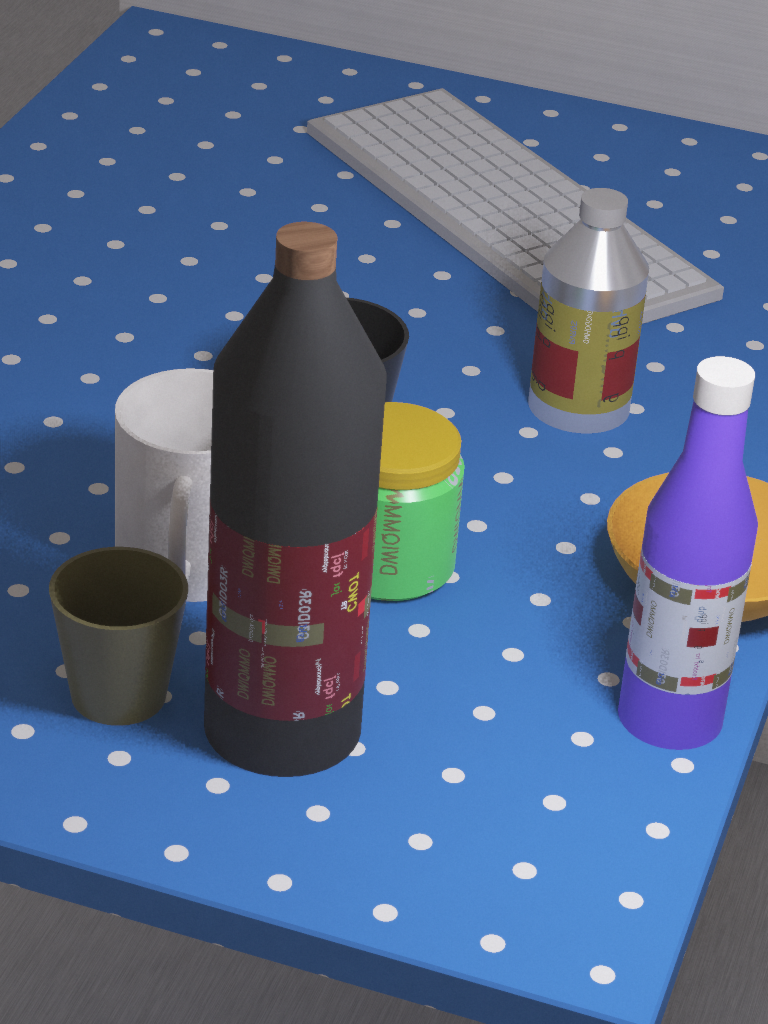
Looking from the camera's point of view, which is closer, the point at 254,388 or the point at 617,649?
the point at 254,388

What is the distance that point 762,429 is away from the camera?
5.625 feet

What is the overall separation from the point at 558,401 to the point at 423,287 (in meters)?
0.197

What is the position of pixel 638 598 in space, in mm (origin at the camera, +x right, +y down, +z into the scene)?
(139, 47, 1405)

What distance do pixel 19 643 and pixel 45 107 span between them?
2.257ft

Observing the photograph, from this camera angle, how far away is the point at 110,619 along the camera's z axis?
1450 millimetres

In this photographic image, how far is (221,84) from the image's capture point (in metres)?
2.091

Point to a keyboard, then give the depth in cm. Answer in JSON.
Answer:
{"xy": [488, 194], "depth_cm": 192.7}

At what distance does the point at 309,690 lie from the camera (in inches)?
53.77

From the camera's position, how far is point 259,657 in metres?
1.353

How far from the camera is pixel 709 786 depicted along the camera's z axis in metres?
1.413

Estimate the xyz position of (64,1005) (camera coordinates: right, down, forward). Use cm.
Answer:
(-26.3, 40.7, 211.5)

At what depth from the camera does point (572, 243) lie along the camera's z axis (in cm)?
164.3

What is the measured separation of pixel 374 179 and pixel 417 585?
0.527m

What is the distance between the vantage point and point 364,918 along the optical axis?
4.307 feet

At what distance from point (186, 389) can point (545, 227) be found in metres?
0.445

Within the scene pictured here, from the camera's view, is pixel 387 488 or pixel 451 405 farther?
pixel 451 405

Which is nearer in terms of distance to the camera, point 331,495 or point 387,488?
point 331,495
